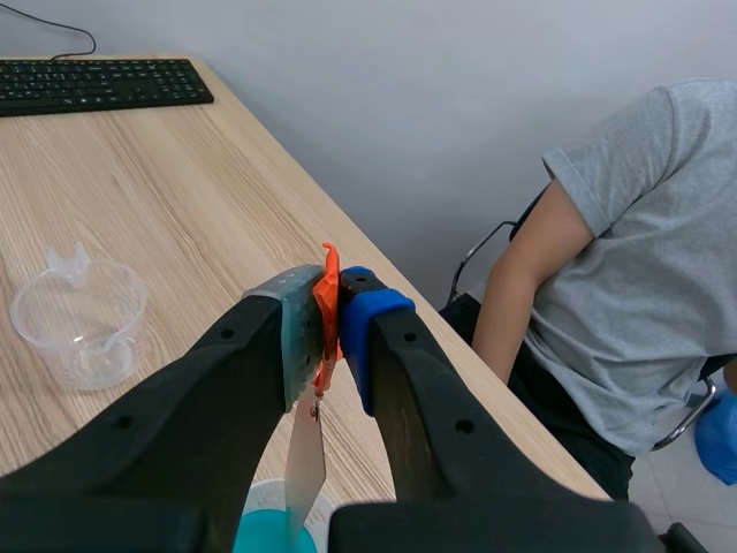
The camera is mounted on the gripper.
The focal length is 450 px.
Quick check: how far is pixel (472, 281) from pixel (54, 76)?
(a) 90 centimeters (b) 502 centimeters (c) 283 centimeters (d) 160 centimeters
(a) 90 centimeters
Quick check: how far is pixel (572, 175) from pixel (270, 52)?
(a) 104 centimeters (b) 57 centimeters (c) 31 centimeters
(b) 57 centimeters
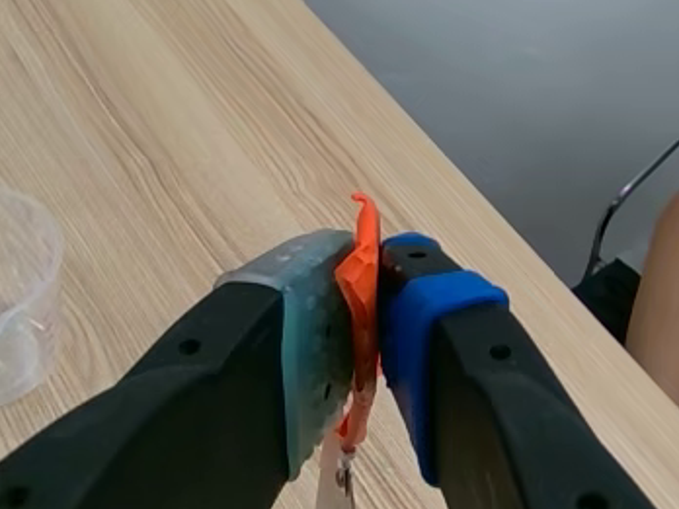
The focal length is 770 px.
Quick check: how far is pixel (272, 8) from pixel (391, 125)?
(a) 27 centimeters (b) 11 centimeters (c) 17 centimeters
(c) 17 centimeters
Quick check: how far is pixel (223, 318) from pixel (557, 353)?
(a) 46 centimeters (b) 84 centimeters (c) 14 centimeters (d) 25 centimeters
(a) 46 centimeters
